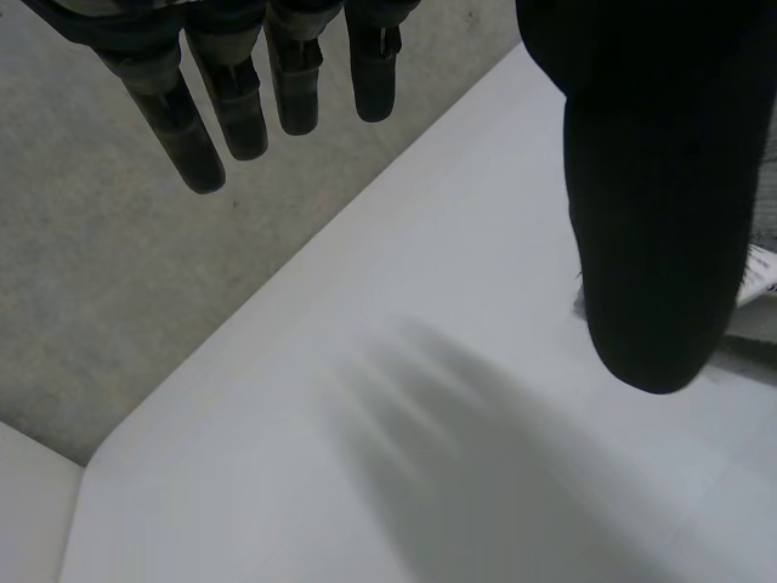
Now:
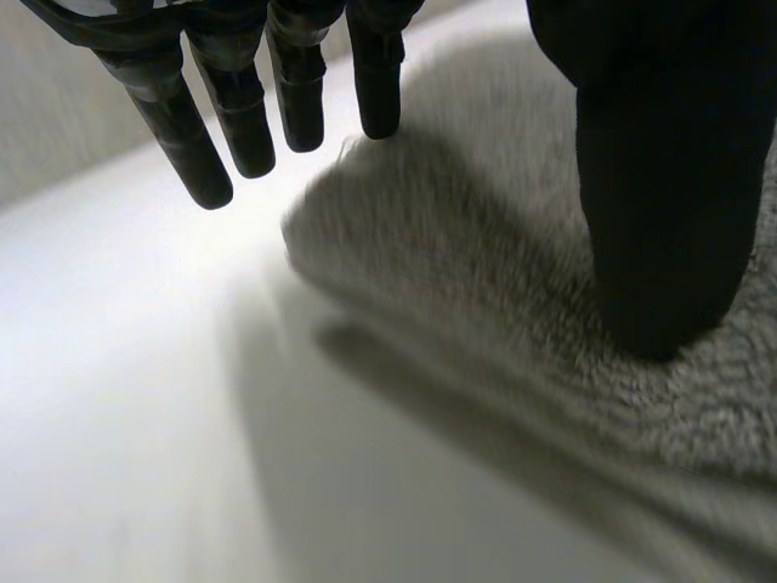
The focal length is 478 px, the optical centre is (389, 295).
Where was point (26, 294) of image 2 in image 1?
[261, 469]
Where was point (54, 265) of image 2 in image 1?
[266, 431]
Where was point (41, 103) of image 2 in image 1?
[166, 283]
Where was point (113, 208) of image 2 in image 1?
[282, 357]
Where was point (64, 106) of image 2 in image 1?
[185, 278]
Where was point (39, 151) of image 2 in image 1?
[172, 325]
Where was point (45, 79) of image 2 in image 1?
[165, 261]
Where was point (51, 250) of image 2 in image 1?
[248, 417]
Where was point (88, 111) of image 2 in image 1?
[204, 275]
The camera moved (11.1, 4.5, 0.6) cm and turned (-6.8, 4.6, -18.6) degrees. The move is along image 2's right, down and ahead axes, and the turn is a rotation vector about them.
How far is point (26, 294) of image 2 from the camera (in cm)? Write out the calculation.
Same point in image 1: (261, 469)
Lens distortion: small
Without the rotation = (261, 469) rotated by (6.8, -4.6, 18.6) degrees = (184, 357)
Parallax in x = 184 − 26 = 158 px
Pixels from centre = 184 − 389 = -205 px
Depth = (focal length × move right − pixels from centre × move ahead) ÷ parallax = (478 × 11.1 − (-205) × 0.6) ÷ 158 = (5305.8 − (-123)) ÷ 158 = 5428.8 ÷ 158 = 34.4 cm
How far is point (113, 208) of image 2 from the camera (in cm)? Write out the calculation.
Same point in image 1: (282, 357)
Lens distortion: small
Without the rotation = (282, 357) rotated by (6.8, -4.6, 18.6) degrees = (237, 257)
Parallax in x = 237 − 113 = 124 px
Pixels from centre = 237 − 389 = -152 px
Depth = (focal length × move right − pixels from centre × move ahead) ÷ parallax = (478 × 11.1 − (-152) × 0.6) ÷ 124 = (5305.8 − (-91.2)) ÷ 124 = 5397 ÷ 124 = 43.5 cm
